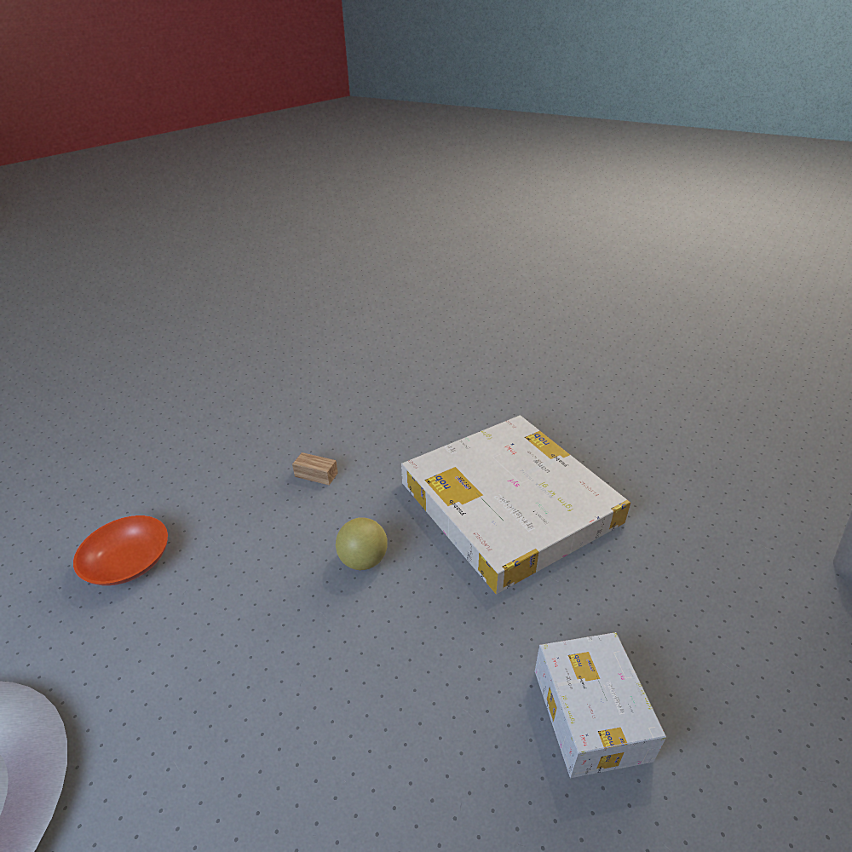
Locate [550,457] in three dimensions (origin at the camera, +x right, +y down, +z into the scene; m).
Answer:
(0.162, 0.041, 0.739)

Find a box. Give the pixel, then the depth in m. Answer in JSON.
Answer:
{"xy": [512, 500], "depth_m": 0.679}

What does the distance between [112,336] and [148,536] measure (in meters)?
0.590

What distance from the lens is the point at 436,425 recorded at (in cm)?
85.9

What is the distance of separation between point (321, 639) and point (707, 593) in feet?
1.352

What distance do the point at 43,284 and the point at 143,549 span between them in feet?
3.169

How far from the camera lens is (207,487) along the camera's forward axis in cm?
76.0

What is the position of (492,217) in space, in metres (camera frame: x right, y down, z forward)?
(0.191, -0.596, 1.630)

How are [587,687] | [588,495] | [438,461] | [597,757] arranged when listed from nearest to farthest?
[597,757], [587,687], [588,495], [438,461]

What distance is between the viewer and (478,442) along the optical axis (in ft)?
2.516

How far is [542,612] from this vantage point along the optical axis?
599 mm

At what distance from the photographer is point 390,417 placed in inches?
34.57

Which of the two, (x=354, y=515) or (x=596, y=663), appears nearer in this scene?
(x=596, y=663)

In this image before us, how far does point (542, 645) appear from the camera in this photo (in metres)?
0.517

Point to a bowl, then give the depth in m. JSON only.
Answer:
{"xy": [121, 550], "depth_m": 0.671}

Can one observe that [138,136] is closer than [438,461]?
No

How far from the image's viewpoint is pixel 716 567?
0.641 meters

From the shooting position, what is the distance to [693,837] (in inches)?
17.28

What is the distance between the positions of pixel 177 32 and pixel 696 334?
2790 millimetres
